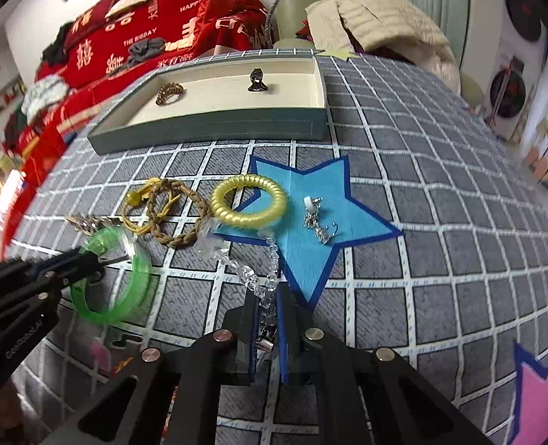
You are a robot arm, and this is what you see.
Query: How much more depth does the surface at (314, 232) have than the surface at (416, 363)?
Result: 5.6 cm.
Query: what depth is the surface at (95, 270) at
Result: 13.7 cm.
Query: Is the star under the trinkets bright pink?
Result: No, the star under the trinkets is blue.
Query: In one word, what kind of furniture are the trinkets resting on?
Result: Table
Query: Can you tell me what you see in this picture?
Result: I see a dark gripper over a table with a grey tile pattern and a blue star, with bracelets, rings and small trinkets on it and a shallow tray behind them.
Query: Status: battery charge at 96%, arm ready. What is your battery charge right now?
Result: My battery charge is at 96%.
